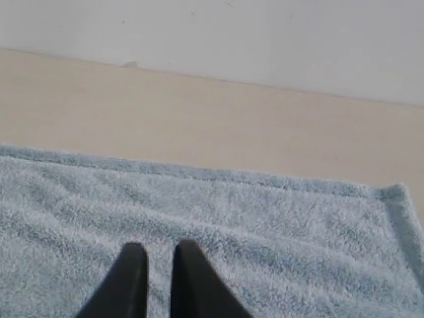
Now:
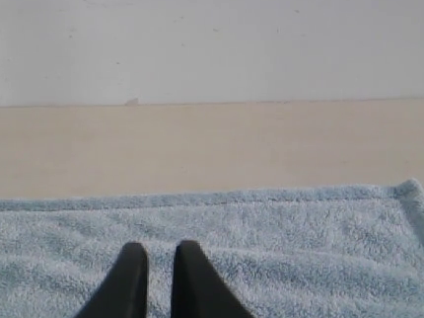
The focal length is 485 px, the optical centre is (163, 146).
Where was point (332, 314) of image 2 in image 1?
[306, 303]
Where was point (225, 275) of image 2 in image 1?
[205, 249]
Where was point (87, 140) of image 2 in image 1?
[81, 96]
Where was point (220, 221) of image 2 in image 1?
[206, 197]
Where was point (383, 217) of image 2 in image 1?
[366, 217]
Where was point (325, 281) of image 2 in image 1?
[303, 271]
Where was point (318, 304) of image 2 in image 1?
[292, 292]
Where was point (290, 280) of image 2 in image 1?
[268, 265]
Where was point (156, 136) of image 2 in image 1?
[152, 103]
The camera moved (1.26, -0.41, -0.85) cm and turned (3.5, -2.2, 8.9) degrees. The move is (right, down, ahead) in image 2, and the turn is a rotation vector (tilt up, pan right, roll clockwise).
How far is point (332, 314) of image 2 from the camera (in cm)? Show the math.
Same point in image 1: (306, 303)
Lens distortion: small
Corrected for the turn = (306, 303) rotated by (-3.5, 2.2, -8.9) degrees = (355, 312)
Parallax in x = 355 - 332 = 23 px
Pixels from centre = 355 - 163 = 192 px
Depth = (focal length * move right - pixels from centre * move ahead) / parallax = (485 * 1.26 - 192 * (-0.85)) / 23 = (611.1 - (-163.2)) / 23 = 774.3 / 23 = 33.7 cm
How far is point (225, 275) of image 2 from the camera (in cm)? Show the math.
Same point in image 1: (205, 249)
Lens distortion: small
Corrected for the turn = (205, 249) rotated by (-3.5, 2.2, -8.9) degrees = (243, 271)
Parallax in x = 243 - 225 = 18 px
Pixels from centre = 243 - 163 = 80 px
Depth = (focal length * move right - pixels from centre * move ahead) / parallax = (485 * 1.26 - 80 * (-0.85)) / 18 = (611.1 - (-68)) / 18 = 679.1 / 18 = 37.7 cm
